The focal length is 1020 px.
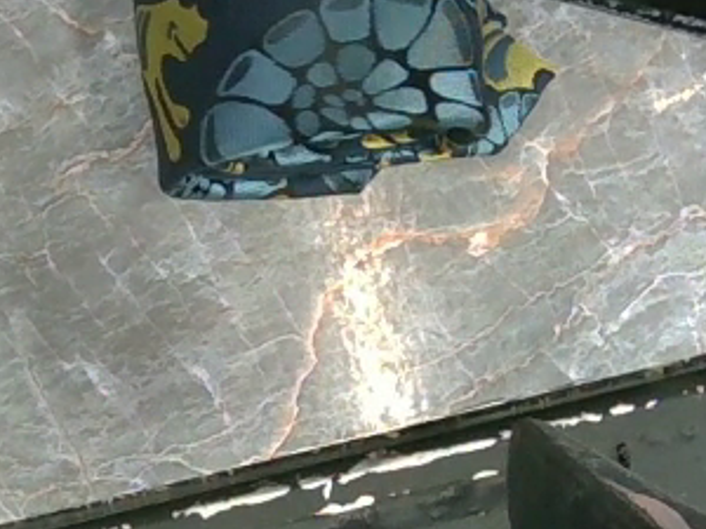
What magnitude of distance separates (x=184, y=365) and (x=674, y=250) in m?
0.134

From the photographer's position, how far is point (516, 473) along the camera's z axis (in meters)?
0.146

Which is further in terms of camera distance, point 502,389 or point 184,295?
point 502,389

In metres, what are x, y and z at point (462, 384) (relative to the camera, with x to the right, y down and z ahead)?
(0.028, 0.032, 0.269)

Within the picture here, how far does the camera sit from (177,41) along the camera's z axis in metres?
0.189

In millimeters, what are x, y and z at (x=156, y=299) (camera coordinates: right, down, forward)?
(-49, 9, 247)

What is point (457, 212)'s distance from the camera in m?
0.266

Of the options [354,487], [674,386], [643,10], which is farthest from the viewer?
[674,386]

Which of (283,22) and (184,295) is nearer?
(283,22)

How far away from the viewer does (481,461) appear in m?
0.271

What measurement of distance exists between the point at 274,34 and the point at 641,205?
13.8cm

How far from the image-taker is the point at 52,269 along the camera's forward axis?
0.786 feet

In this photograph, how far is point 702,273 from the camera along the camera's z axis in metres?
0.286

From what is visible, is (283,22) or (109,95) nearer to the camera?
(283,22)

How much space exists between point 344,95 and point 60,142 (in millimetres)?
92

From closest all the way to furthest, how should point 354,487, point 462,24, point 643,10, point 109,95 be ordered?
point 643,10, point 462,24, point 109,95, point 354,487

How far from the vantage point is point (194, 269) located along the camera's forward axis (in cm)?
24.9

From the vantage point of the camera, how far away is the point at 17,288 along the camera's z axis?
9.35 inches

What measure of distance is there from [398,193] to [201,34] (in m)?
0.090

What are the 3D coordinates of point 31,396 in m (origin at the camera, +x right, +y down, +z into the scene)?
(-0.078, 0.032, 0.239)

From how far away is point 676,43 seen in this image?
0.920ft

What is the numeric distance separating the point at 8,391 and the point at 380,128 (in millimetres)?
119
